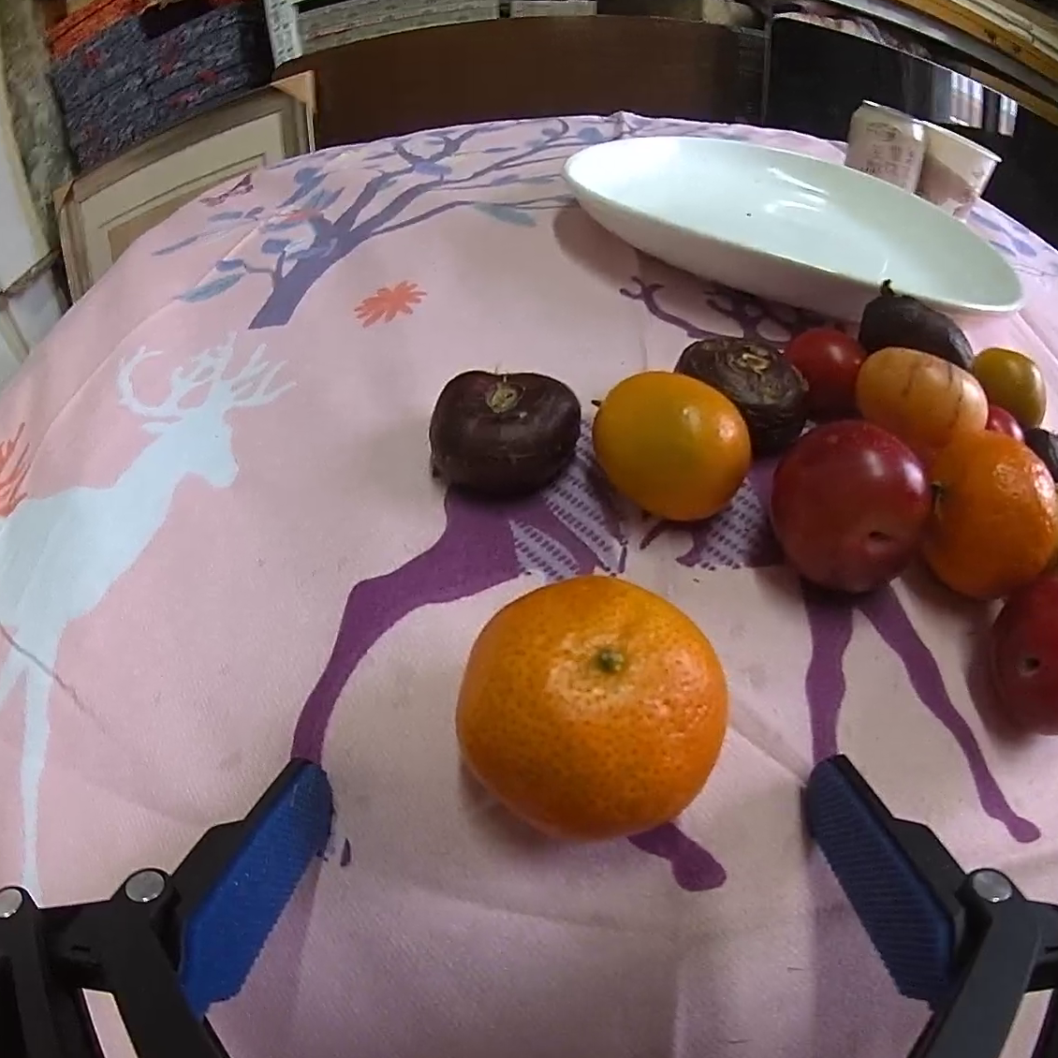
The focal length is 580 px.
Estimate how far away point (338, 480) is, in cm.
16.0
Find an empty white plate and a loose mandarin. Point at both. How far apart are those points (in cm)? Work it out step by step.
Empty white plate: pixel (783, 223), depth ≈ 26.7 cm
Loose mandarin: pixel (593, 707), depth ≈ 8.3 cm
Difference in the image plane ≈ 26.9 cm
Depth difference = 26.7 - 8.3 = 18.4 cm
Straight-line distance = √(difference in the image plane² + depth difference²) = √(26.9² + 18.4²) = 32.6 cm
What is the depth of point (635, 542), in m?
0.148
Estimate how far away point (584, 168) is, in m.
0.247
